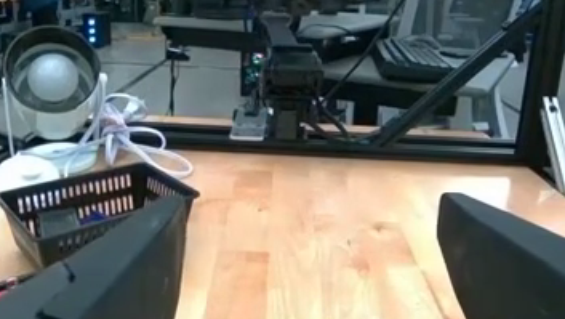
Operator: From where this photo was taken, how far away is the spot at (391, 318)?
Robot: That's 0.420 meters.
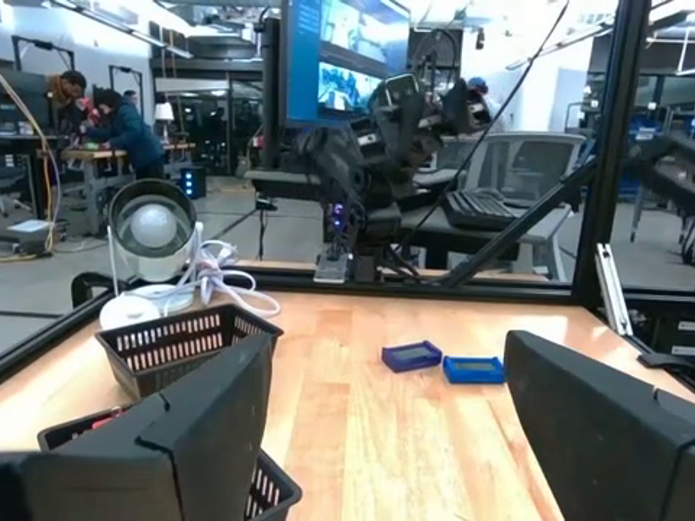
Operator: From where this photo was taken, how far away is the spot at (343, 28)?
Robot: That's 1.309 meters.
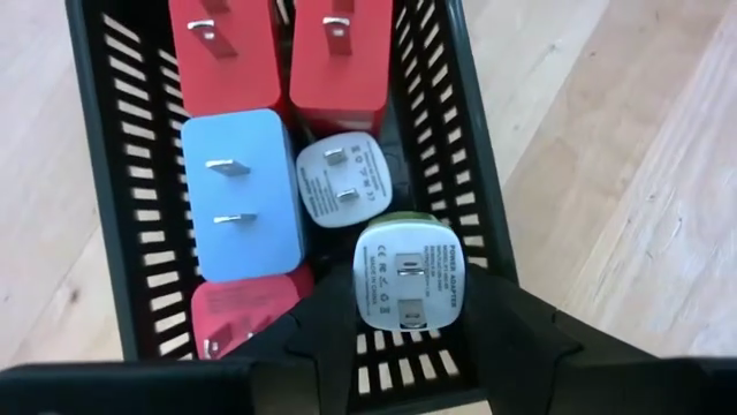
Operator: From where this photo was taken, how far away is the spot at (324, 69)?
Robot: That's 0.104 meters.
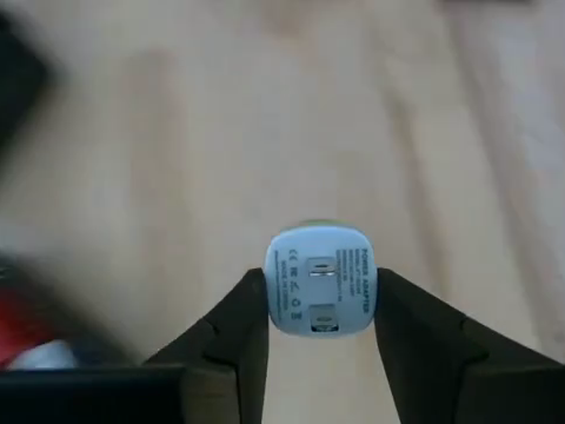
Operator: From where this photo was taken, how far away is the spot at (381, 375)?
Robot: That's 0.218 meters.
